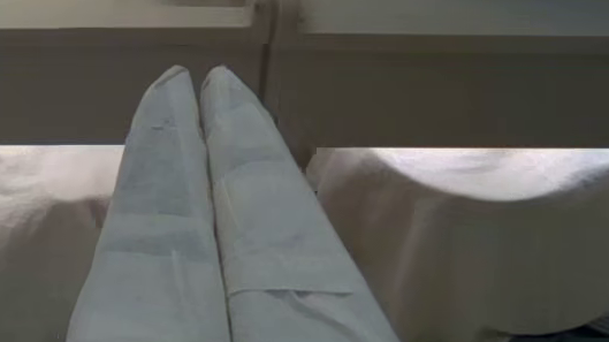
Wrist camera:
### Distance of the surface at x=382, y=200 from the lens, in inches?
32.7 in

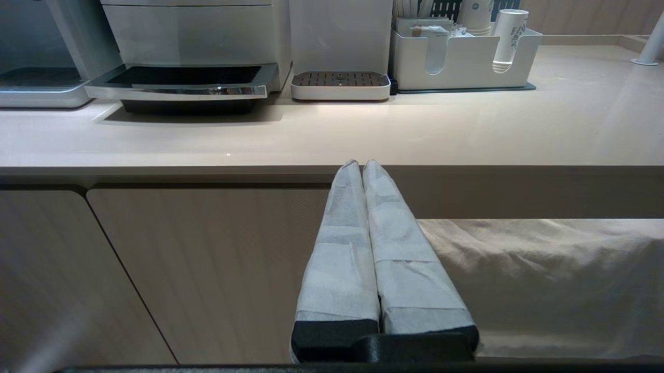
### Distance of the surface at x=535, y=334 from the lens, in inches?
30.4 in

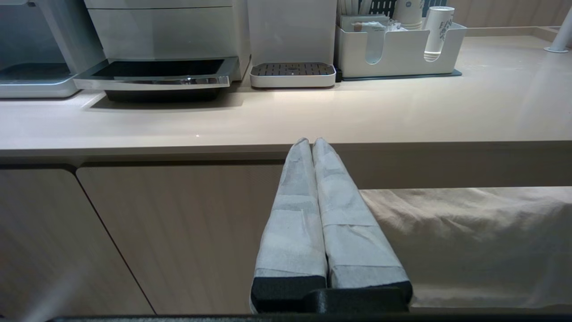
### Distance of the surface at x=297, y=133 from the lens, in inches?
18.8 in

